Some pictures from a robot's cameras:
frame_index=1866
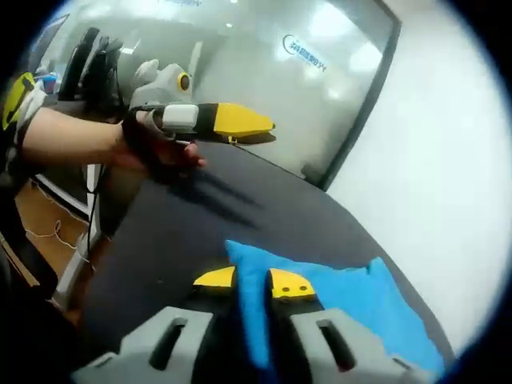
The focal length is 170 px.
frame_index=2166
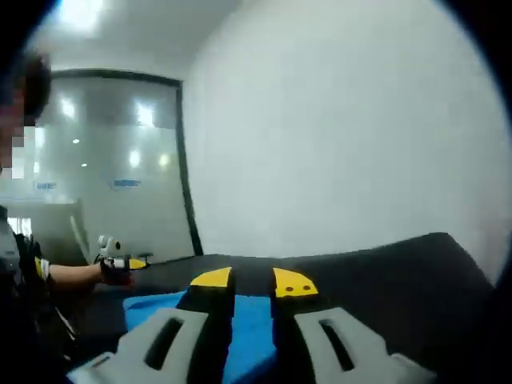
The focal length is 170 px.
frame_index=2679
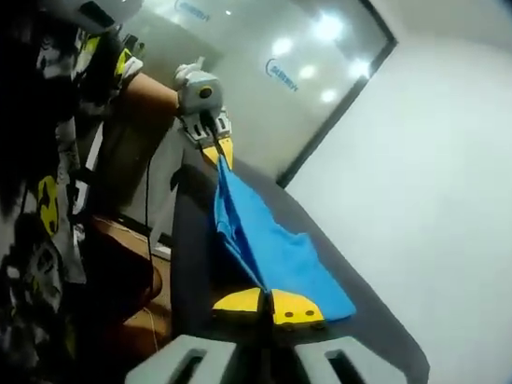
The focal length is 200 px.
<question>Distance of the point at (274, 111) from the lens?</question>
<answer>approximately 107.7 centimeters</answer>
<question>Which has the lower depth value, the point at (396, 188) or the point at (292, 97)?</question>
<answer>the point at (396, 188)</answer>
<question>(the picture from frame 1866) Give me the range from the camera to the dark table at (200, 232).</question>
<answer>approximately 14.4 centimeters</answer>
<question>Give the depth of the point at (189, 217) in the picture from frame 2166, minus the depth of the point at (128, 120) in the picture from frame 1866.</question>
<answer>97.3 centimeters</answer>
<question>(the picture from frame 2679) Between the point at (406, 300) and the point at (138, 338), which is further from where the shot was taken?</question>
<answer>the point at (138, 338)</answer>
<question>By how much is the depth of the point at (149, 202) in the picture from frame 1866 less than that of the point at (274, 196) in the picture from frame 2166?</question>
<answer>49.6 centimeters</answer>
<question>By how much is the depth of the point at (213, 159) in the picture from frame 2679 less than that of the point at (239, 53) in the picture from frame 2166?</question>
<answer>42.5 centimeters</answer>
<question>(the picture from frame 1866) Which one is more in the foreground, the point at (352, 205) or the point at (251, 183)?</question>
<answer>the point at (251, 183)</answer>
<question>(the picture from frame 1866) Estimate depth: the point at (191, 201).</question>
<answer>approximately 18.0 centimeters</answer>
